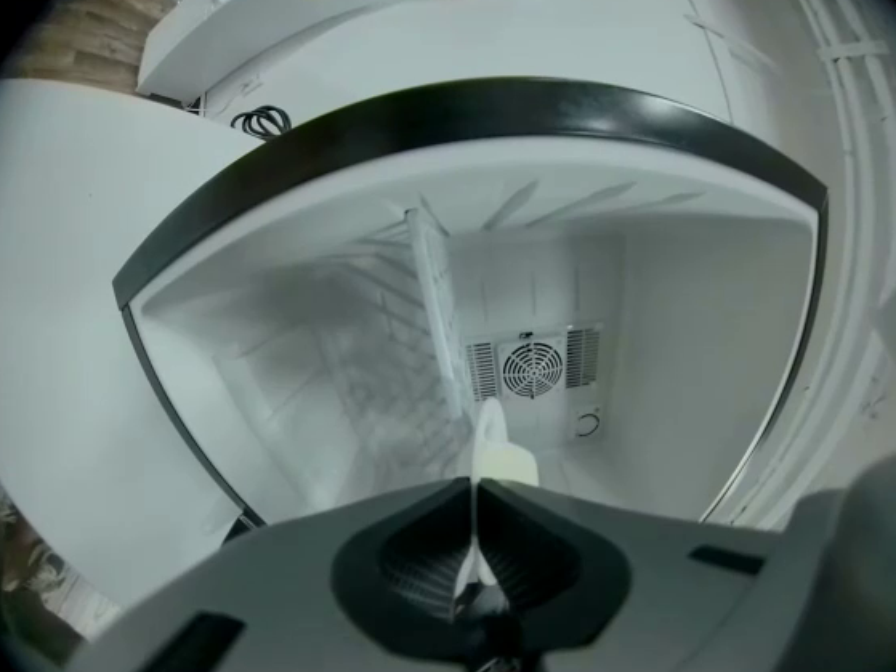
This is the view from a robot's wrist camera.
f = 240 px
Do you know how wide the round fan grille is?
3.0 inches
